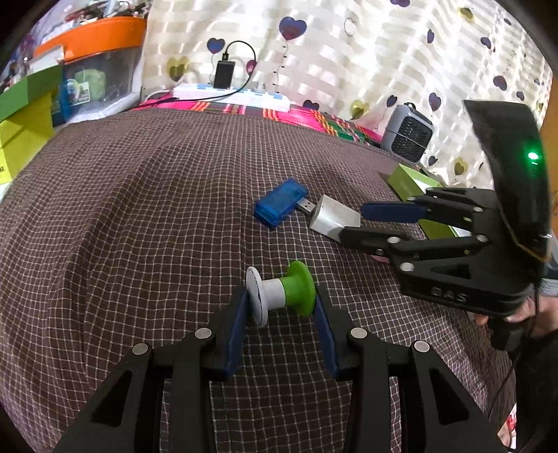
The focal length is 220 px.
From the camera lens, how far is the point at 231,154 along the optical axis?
22.6cm

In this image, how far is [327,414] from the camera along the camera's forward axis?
0.09m

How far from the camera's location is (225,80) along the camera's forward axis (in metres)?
0.35

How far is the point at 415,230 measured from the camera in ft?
0.76

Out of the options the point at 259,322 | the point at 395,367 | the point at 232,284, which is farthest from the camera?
the point at 232,284

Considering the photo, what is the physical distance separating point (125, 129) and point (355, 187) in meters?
0.33

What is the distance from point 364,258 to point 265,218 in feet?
0.30

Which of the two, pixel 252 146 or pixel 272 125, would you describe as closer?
pixel 252 146

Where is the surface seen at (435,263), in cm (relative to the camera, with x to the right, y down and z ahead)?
(8.4, 1.4, 9.2)

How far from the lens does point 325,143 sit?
0.33m

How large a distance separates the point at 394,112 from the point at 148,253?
1.637 feet

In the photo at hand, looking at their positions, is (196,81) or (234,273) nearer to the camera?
(234,273)

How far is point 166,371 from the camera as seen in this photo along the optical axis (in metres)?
0.06

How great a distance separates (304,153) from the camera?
278 millimetres

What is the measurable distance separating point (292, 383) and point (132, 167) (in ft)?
0.74

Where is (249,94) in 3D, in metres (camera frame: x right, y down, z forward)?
(-0.060, -0.297, 0.375)

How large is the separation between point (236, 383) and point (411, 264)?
0.367ft

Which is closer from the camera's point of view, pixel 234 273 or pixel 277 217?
pixel 234 273

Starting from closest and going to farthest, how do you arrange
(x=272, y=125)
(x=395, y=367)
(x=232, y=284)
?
(x=395, y=367) → (x=232, y=284) → (x=272, y=125)

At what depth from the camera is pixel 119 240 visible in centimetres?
12.2

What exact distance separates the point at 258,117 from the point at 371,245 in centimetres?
30.4

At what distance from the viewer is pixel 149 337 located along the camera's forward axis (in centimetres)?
9.2

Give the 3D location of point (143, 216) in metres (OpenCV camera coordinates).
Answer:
(-0.104, -0.015, 0.142)
